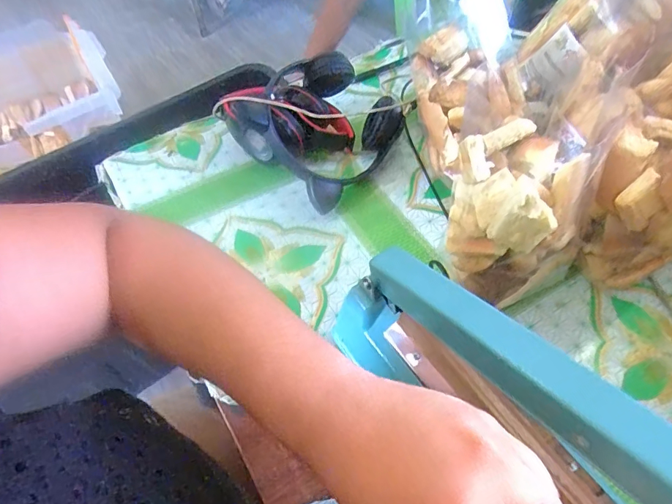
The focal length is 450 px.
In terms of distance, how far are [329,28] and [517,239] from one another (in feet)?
2.480

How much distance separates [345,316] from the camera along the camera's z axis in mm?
383

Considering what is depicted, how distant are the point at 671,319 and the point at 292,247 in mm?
394

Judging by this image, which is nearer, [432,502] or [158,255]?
[432,502]

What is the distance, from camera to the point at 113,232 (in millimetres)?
267

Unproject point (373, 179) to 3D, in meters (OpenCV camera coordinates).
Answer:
(0.048, -0.092, 0.571)

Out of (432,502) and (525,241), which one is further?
(525,241)

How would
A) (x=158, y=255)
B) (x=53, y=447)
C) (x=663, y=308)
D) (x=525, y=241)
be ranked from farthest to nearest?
1. (x=663, y=308)
2. (x=525, y=241)
3. (x=158, y=255)
4. (x=53, y=447)

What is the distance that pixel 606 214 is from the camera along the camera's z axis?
406 mm

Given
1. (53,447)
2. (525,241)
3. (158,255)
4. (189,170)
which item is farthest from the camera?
(189,170)

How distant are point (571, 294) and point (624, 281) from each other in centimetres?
5.0

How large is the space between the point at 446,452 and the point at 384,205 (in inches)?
16.04

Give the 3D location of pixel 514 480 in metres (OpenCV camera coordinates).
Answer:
(0.063, 0.080, 0.158)

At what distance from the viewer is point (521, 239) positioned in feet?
1.213

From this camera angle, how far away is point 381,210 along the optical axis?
21.47 inches

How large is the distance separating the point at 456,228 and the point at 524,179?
9.7cm

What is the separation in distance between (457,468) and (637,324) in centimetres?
38.5

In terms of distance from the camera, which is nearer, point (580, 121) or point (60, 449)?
point (60, 449)

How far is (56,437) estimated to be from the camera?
0.191 meters

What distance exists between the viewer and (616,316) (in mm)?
450

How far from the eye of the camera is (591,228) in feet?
1.388

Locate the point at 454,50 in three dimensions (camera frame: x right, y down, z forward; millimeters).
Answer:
(125, -212, 472)

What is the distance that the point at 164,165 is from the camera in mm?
597
